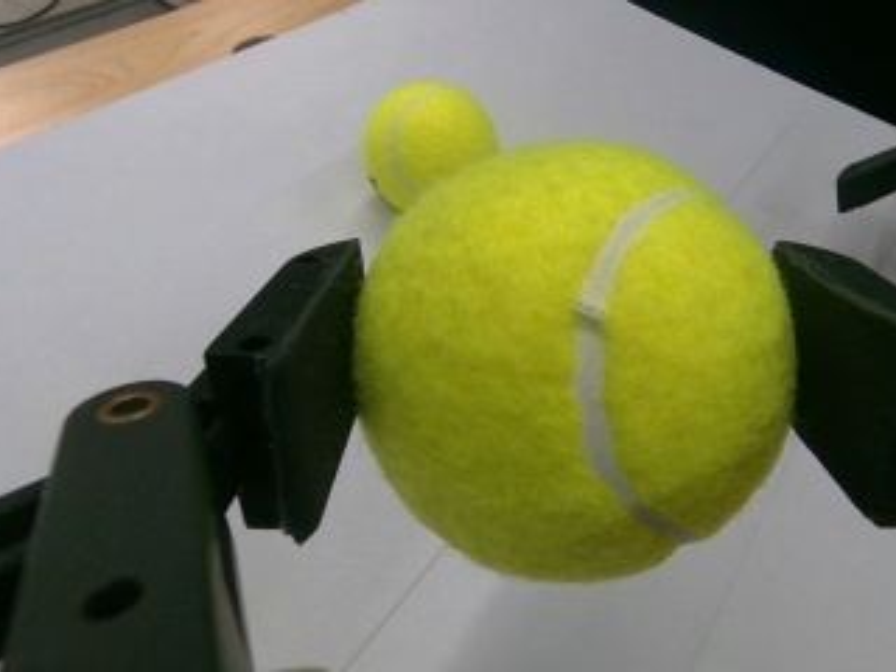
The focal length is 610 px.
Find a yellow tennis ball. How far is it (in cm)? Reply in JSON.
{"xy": [575, 359], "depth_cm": 7.7}
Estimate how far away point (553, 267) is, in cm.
7.8
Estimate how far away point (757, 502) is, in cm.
24.9
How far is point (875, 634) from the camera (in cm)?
22.3
